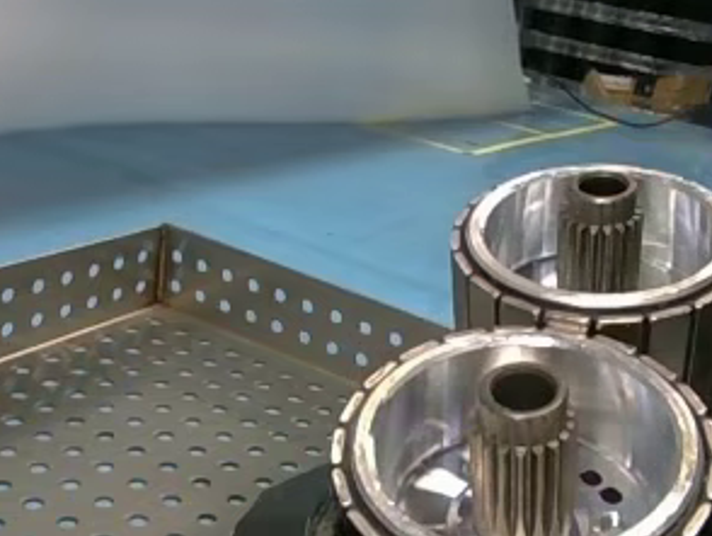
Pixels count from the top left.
The distance from the camera to the spot at pixel (x=158, y=515) comes out to 12 in.
The distance of the spot at pixel (x=272, y=447) from the spot at pixel (x=146, y=357) is about 4 in.
From the look of it, the spot at pixel (x=422, y=408) is 4 in from the camera.
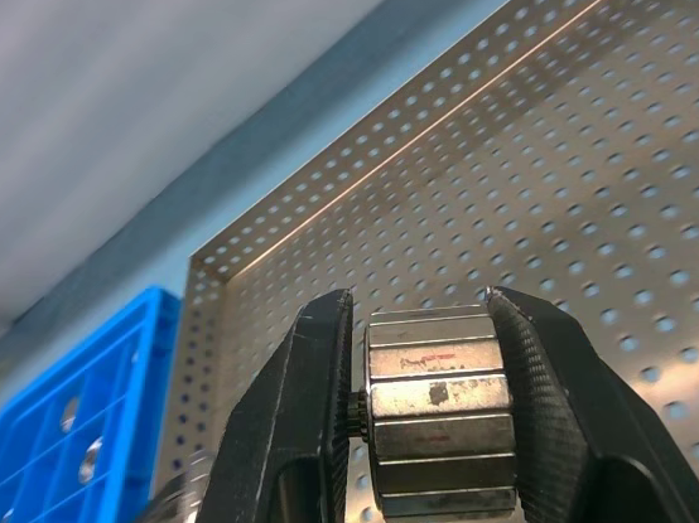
The distance from the camera to the spot at pixel (x=408, y=209) comes out to 14 in.
The distance of the spot at pixel (x=546, y=135) from the spot at pixel (x=381, y=112) is about 5 in.
From the look of it, the spot at pixel (x=536, y=188) is 11 in from the camera.
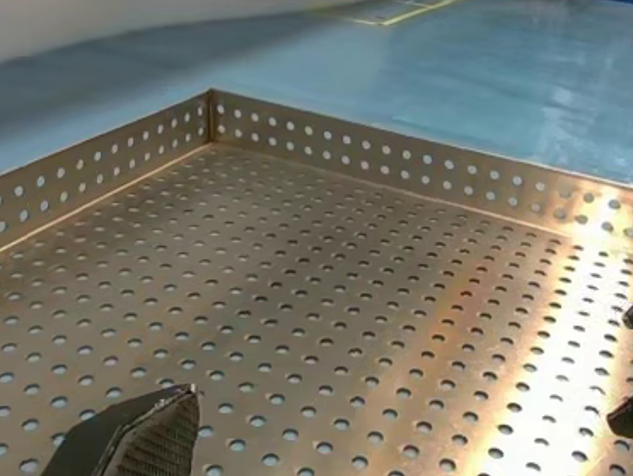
The distance from the camera to the spot at pixel (x=343, y=275) comes out to 15 in.
The distance of the spot at pixel (x=347, y=193) from the spot at pixel (x=446, y=215) is about 3 in.
From the look of it, the spot at pixel (x=347, y=193) is 18 in from the camera.
